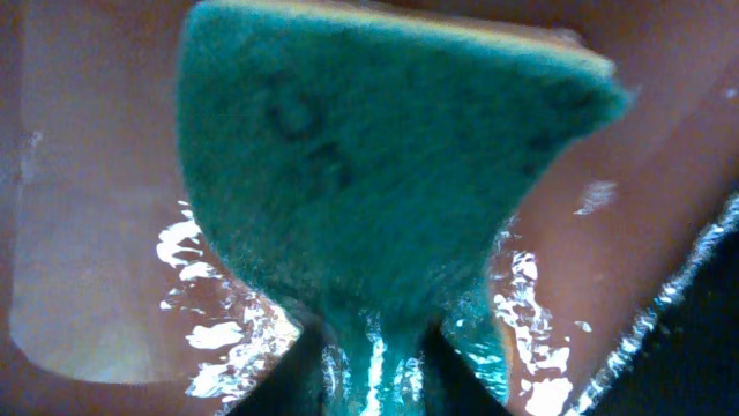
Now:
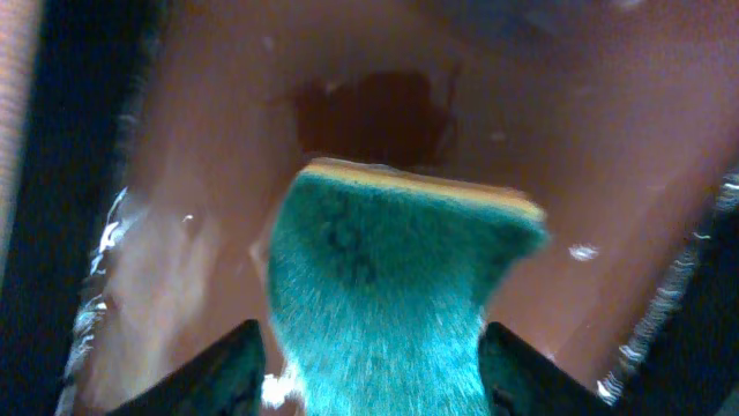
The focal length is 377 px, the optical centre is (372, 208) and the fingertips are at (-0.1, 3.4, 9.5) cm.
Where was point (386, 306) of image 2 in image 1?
[374, 227]
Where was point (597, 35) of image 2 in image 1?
out of view
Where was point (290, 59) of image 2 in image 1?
out of view
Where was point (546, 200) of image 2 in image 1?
[605, 47]
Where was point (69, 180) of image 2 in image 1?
out of view
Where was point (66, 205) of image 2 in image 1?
out of view
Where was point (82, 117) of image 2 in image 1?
out of view
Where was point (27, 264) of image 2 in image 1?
out of view
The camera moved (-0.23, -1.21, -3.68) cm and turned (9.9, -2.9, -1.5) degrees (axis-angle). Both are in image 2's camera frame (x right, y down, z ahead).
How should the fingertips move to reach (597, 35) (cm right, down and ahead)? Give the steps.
Match in image 1: out of view, so can't triangulate
Estimated depth ~ 10.0 cm
Right of the camera ~ 6.1 cm
Down from the camera ~ -4.7 cm
From the fingertips = (right, down, depth) - fingertips = (6.1, -4.7, 10.0) - (-0.1, 3.4, 9.5) = (6.2, -8.1, 0.5) cm
Is that point where the fingertips would close? no
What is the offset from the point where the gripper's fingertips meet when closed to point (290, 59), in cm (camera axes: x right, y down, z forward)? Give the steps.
Match in image 1: out of view, so can't triangulate
Estimated depth ~ 10.2 cm
Right of the camera = (x - centre x) * depth / focal length = (290 - 372) * 10.2 / 377 = -2.2 cm
Down from the camera = (y - centre y) * depth / focal length = (59 - 208) * 10.2 / 377 = -4.0 cm
From the fingertips = (right, down, depth) - fingertips = (-2.2, -4.0, 10.2) - (-0.1, 3.4, 9.5) = (-2.1, -7.4, 0.7) cm
Is that point where the fingertips would close? no
